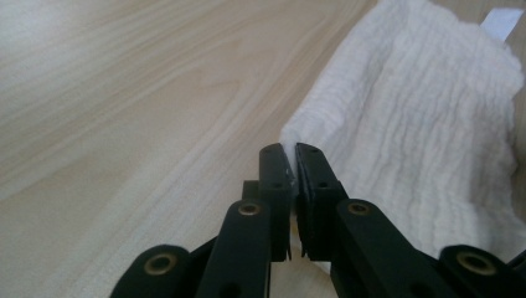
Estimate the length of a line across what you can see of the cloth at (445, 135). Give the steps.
Actual size ≈ 13.6 cm
Edge pixels: (332, 58), (509, 179)
Size in pixels = √((509 − 332)² + (179 − 58)²) = 214 px
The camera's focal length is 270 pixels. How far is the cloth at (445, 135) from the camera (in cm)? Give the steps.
Depth = focal length × actual size / size in pixels = 270 × 13.6 / 214 = 17.2 cm
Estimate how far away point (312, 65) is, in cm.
18.7
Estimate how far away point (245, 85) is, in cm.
16.1
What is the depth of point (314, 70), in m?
0.185
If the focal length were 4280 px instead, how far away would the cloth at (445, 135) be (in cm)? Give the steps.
Depth = focal length × actual size / size in pixels = 4280 × 13.6 / 214 = 272.0 cm
